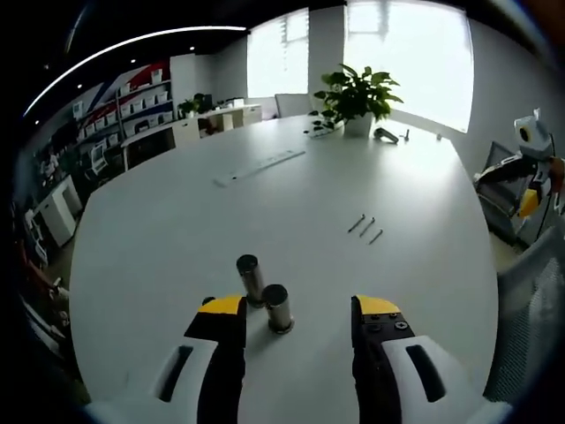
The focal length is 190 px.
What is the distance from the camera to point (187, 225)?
28.2 centimetres

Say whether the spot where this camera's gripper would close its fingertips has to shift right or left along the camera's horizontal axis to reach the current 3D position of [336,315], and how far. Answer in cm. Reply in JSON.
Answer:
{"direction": "right", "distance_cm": 3.8}

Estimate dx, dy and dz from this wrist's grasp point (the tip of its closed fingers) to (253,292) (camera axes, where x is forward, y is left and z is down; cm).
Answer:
(5.1, 4.5, 1.5)

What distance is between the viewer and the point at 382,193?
1.210 ft

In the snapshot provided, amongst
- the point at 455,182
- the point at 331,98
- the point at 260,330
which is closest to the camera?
the point at 260,330

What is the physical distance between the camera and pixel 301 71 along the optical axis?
2.50m

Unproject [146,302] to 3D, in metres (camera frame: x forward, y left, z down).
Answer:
(0.162, 0.192, 0.110)

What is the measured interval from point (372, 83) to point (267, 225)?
827 millimetres

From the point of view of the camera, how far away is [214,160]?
1.735 ft

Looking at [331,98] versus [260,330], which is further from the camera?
[331,98]

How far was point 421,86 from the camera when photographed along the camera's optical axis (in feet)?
4.89

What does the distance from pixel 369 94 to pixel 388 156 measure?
368mm

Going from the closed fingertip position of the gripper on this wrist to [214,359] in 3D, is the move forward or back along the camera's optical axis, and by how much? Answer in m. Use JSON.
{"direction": "back", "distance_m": 0.065}

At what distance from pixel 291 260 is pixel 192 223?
186 millimetres

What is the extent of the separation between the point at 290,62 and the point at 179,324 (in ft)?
12.12

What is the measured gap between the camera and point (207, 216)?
30.2 cm

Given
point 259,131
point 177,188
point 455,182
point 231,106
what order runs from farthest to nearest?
point 231,106 > point 259,131 > point 455,182 > point 177,188

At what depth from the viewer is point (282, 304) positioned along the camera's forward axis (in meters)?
0.12

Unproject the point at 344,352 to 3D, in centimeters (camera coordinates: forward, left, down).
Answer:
(13.9, -4.6, 12.9)

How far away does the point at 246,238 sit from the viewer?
0.26 metres

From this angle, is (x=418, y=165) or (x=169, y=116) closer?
(x=418, y=165)

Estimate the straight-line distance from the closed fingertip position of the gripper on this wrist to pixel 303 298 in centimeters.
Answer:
8.1

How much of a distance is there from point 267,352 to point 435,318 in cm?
19.3

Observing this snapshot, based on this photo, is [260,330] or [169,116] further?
[169,116]

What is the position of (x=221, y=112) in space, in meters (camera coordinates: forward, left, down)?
(2.480, 1.201, -1.654)

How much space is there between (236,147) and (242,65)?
421.0 cm

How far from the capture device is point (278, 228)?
0.28m
